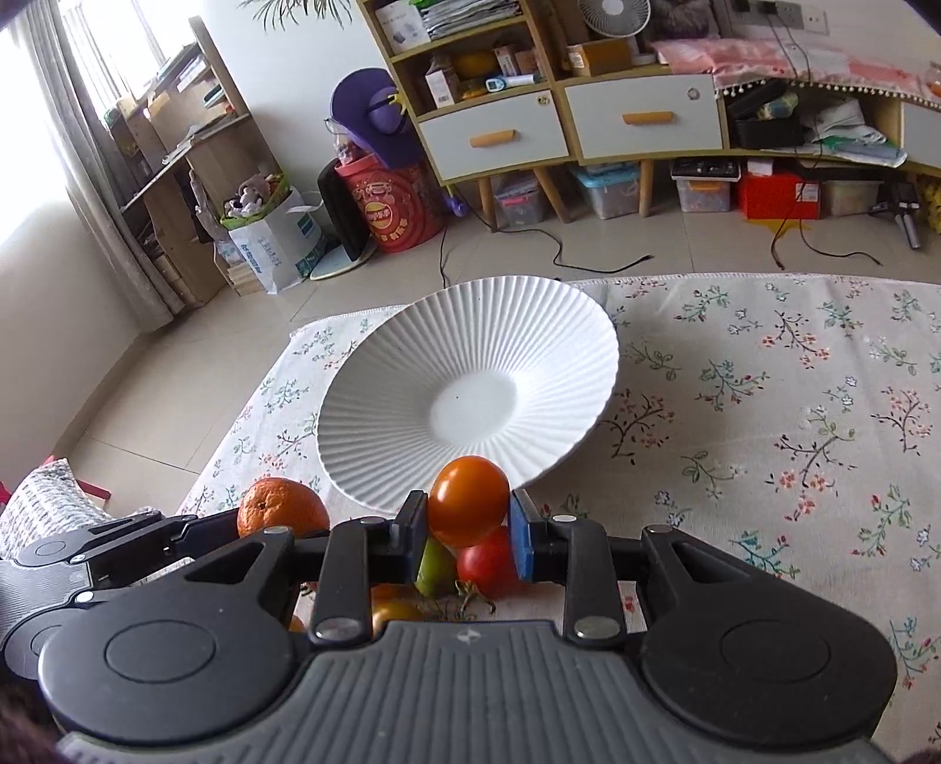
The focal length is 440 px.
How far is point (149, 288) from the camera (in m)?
1.670
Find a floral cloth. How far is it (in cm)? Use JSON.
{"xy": [769, 422], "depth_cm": 21.8}
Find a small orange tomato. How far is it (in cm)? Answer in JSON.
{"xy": [469, 499], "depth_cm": 13.7}
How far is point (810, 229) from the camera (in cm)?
77.1
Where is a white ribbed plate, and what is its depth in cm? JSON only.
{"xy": [501, 369], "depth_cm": 31.5}
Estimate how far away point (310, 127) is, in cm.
129.5
